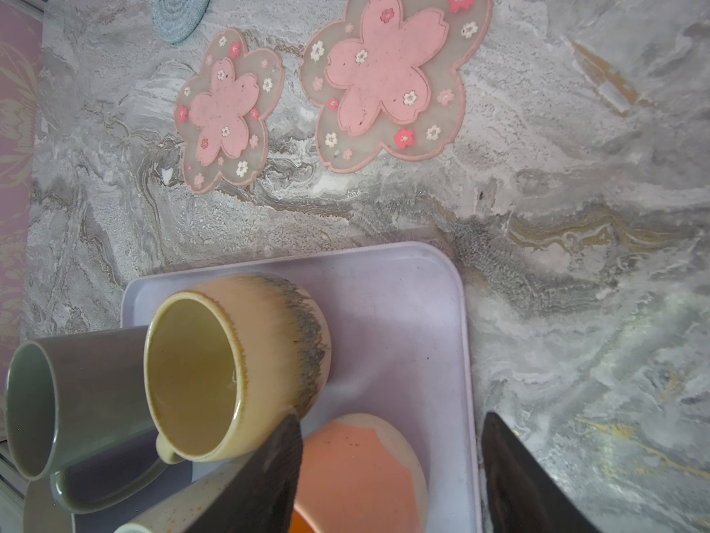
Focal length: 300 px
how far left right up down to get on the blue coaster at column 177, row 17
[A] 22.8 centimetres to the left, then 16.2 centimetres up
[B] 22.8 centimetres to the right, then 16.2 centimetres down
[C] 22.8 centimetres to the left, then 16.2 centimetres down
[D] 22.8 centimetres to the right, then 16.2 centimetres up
A
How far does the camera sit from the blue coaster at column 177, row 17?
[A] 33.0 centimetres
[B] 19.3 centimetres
A
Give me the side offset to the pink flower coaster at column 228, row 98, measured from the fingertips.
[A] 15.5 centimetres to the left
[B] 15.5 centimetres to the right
A
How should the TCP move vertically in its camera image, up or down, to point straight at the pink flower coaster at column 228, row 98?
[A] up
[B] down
A
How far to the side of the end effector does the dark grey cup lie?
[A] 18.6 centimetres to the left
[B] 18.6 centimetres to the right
A
